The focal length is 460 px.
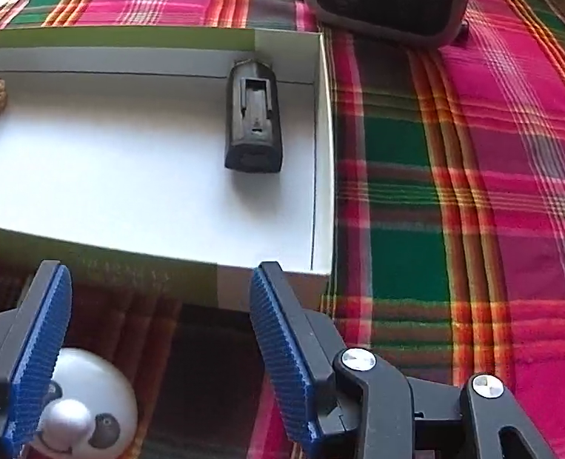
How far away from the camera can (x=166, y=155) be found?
0.218m

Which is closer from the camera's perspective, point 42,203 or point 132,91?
point 42,203

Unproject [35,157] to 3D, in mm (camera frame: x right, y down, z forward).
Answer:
(-127, -36, 210)

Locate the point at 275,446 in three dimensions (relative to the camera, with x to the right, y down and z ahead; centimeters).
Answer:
(0.2, 7.7, 15.0)

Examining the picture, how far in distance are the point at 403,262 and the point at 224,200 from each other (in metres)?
0.085

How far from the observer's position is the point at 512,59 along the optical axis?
0.303m

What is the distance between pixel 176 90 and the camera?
0.245 metres

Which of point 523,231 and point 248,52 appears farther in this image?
point 248,52

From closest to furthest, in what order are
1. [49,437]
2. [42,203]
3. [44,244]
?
[49,437] < [44,244] < [42,203]

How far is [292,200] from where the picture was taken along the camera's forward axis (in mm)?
208

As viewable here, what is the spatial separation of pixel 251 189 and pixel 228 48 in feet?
0.286

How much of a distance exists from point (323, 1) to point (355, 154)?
0.118 metres

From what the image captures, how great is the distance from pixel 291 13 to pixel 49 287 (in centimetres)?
27.9

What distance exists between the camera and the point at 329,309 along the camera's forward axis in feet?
0.596

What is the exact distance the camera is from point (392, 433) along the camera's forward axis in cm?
7.0

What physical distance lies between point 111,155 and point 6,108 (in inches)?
3.38

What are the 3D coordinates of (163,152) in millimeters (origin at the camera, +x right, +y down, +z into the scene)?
(-59, -38, 218)

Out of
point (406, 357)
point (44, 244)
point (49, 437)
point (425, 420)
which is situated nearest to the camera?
point (425, 420)

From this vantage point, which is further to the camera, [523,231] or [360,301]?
[523,231]

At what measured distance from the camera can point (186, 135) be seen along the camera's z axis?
22.6cm

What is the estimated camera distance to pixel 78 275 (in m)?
0.165

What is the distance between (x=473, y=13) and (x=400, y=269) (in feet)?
0.888

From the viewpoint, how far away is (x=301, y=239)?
19.7cm
